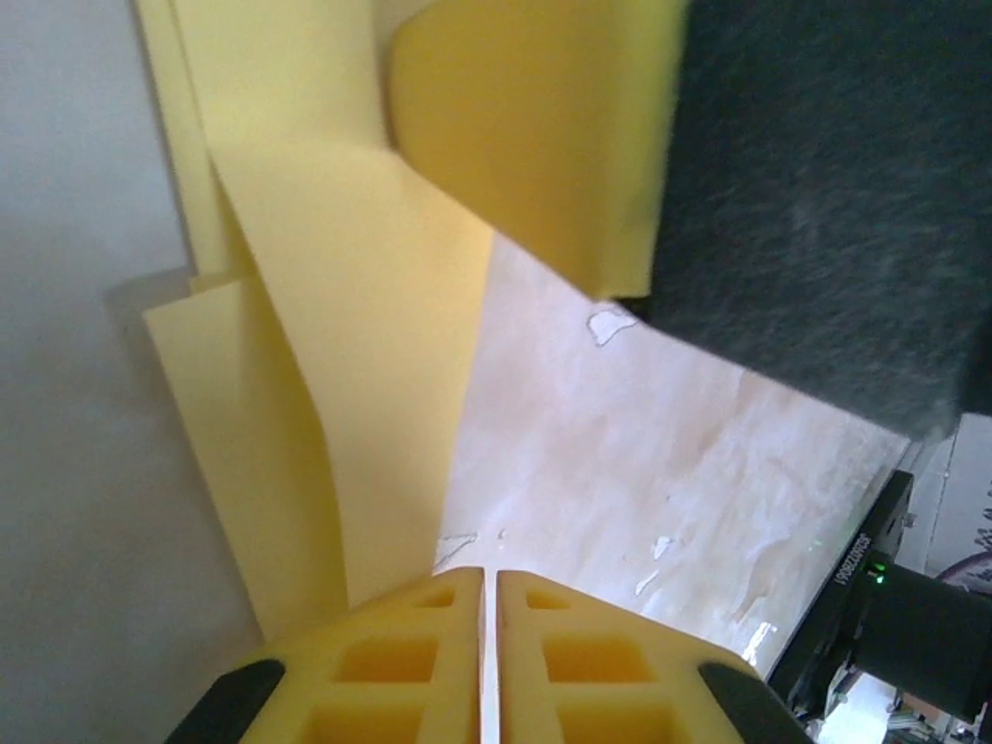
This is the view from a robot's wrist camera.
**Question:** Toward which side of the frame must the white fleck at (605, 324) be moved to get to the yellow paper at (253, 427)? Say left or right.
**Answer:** left

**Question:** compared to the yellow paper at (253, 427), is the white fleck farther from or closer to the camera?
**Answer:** farther

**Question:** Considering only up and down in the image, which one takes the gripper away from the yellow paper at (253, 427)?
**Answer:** down

